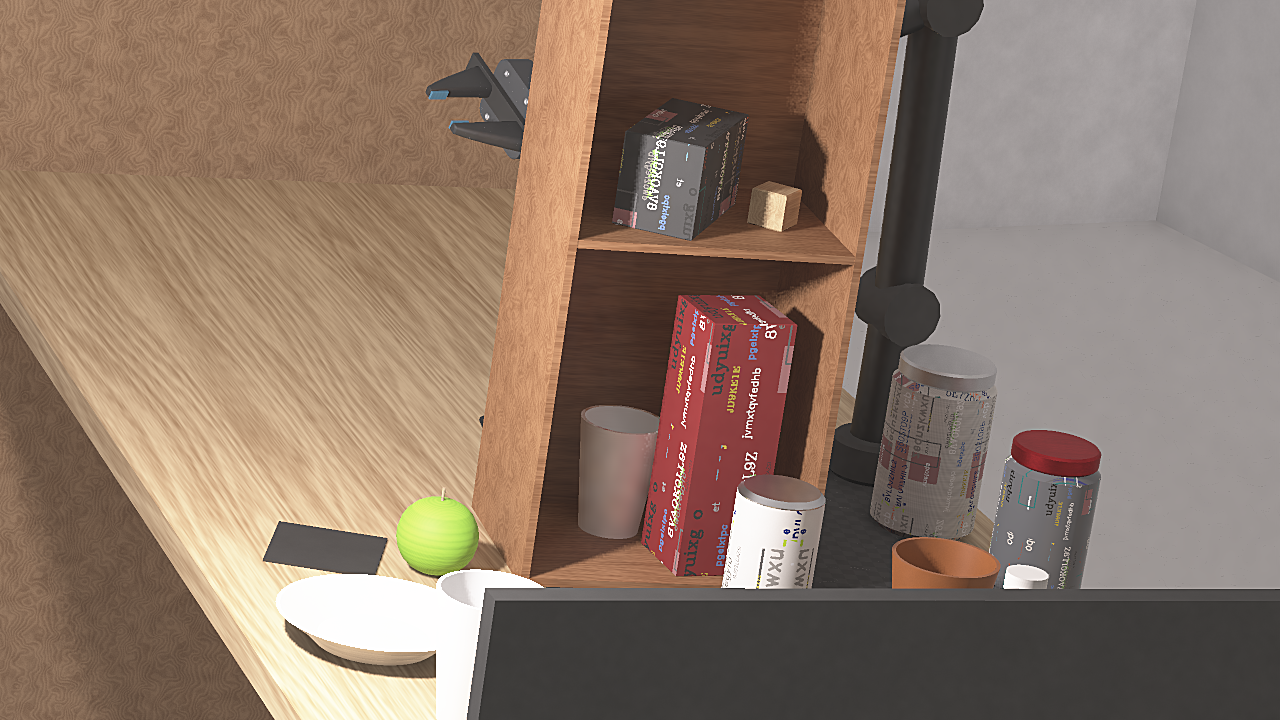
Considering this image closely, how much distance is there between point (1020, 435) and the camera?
346.1 centimetres

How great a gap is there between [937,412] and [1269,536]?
3.163 meters

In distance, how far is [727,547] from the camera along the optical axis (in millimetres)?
3406

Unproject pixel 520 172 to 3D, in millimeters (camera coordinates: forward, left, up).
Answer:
(3409, 92, 145)

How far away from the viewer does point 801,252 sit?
3320 millimetres

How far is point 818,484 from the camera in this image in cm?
338.5

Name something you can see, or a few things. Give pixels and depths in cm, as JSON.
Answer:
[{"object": "cup", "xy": [615, 469], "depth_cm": 343.2}, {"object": "block", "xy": [774, 206], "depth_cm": 336.1}]

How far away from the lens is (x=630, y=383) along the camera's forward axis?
11.480 feet

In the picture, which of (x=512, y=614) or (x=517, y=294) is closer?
(x=512, y=614)

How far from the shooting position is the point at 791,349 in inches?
132.61

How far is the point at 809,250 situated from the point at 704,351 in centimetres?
11.2

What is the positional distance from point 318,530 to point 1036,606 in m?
0.780

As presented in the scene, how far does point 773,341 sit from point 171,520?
480 mm

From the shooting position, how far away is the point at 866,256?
7.734 m

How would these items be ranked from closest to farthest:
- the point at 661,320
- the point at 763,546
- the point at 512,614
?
the point at 512,614 < the point at 763,546 < the point at 661,320

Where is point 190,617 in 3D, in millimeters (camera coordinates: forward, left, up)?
(4429, 451, -258)

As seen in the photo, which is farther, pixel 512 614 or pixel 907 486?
pixel 907 486

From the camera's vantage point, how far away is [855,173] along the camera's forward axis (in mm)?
3339
